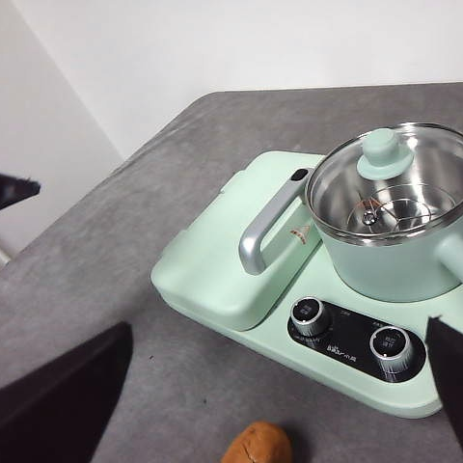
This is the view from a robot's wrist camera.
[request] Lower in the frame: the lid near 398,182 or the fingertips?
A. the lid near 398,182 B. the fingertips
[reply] B. the fingertips
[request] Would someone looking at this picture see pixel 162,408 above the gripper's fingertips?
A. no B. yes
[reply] A. no
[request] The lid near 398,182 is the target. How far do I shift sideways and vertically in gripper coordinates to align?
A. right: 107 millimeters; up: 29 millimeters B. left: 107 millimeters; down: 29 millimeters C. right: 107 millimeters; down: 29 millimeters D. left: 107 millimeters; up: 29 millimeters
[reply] C. right: 107 millimeters; down: 29 millimeters
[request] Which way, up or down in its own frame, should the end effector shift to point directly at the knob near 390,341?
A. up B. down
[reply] B. down
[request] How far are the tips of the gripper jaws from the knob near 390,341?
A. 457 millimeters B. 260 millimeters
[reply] B. 260 millimeters
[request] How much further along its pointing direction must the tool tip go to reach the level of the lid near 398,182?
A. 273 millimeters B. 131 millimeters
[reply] A. 273 millimeters
